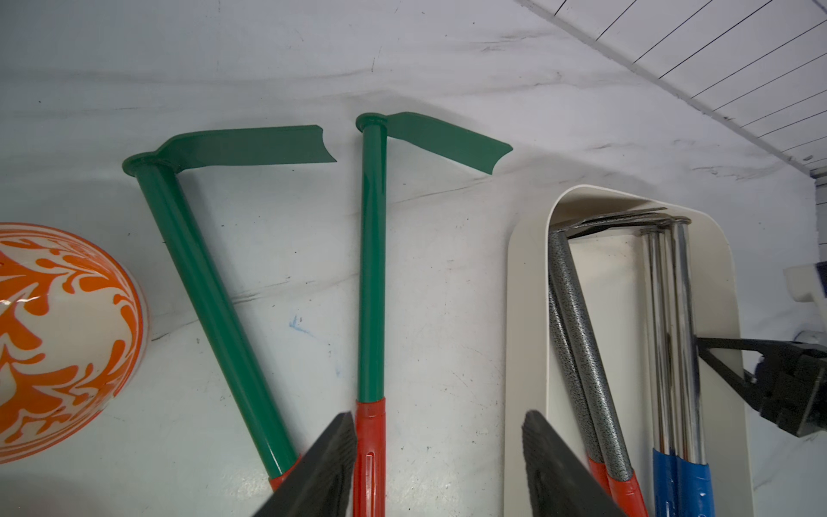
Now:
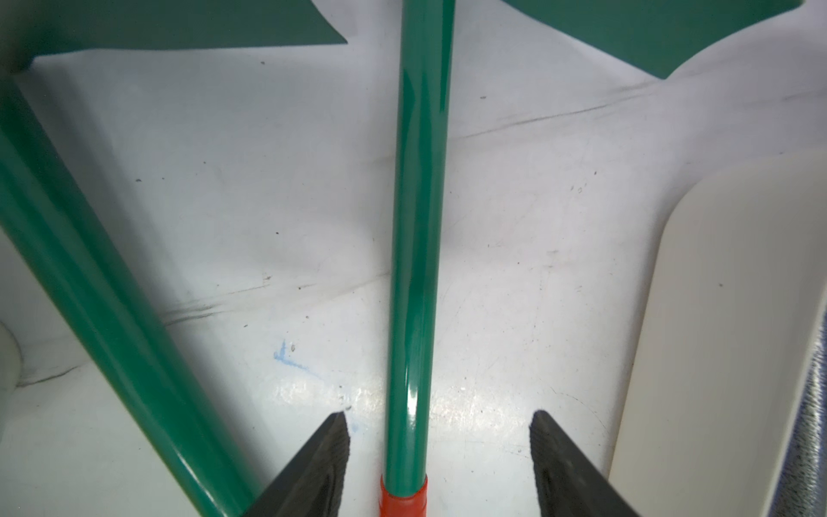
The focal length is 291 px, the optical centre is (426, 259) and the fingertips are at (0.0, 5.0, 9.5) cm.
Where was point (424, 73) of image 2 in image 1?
[374, 176]
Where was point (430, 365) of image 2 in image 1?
[383, 329]
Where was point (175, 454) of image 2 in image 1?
[239, 389]
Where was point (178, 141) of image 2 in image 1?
[246, 206]
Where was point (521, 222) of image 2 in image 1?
[431, 245]
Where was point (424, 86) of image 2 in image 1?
[373, 178]
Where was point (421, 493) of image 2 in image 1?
[382, 402]
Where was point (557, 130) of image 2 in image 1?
[444, 198]
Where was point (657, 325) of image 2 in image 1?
[512, 298]
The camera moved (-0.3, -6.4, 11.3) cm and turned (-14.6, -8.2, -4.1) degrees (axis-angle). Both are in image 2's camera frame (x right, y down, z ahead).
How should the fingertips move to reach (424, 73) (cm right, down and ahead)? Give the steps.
Match in image 1: (374, 176)
Lens distortion: small, but non-square pixels can throw off triangulation
Estimated depth ≈ 11.4 cm
Right of the camera ≈ -0.1 cm
Down from the camera ≈ -6.8 cm
Offset = (right, down, depth) - fingertips = (-0.1, -6.8, 11.4) - (0.0, 5.0, 9.5) = (-0.1, -11.8, 1.9) cm
Would the fingertips close on that exact spot? no
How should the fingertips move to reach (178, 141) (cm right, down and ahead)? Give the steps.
Match in image 1: (246, 206)
Lens distortion: small
Without the rotation = (246, 206) rotated by (14.6, 8.2, 4.1) degrees = (294, 119)
Parallax in x = 294 - 178 = 116 px
Pixels from centre = 294 - 426 = -132 px
Depth = (focal length * move right - pixels from centre * move ahead) / parallax = (291 * (-0.3) - (-132) * 11.3) / 116 = (-87.3 - (-1491.6)) / 116 = 1404.3 / 116 = 12.1 cm
Right of the camera ≈ -10.4 cm
Down from the camera ≈ -4.6 cm
Offset = (right, down, depth) - fingertips = (-10.4, -4.6, 12.1) - (0.0, 5.0, 9.5) = (-10.4, -9.6, 2.6) cm
Would the fingertips close on that exact spot? no
